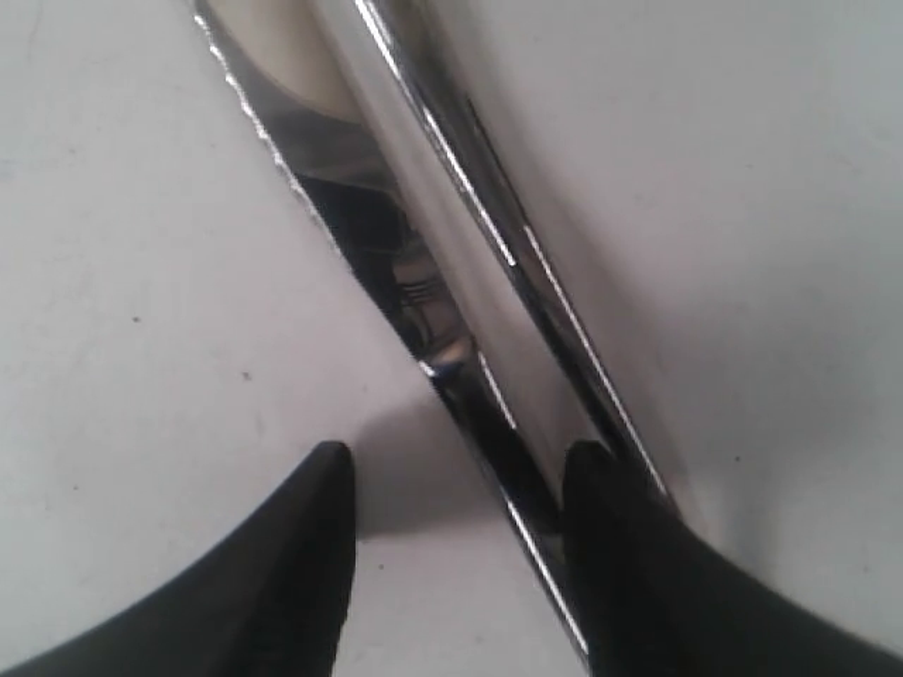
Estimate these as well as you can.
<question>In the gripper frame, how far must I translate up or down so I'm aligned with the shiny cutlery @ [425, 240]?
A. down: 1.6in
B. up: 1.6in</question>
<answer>B</answer>
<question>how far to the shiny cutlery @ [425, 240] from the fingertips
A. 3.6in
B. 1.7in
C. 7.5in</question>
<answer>B</answer>
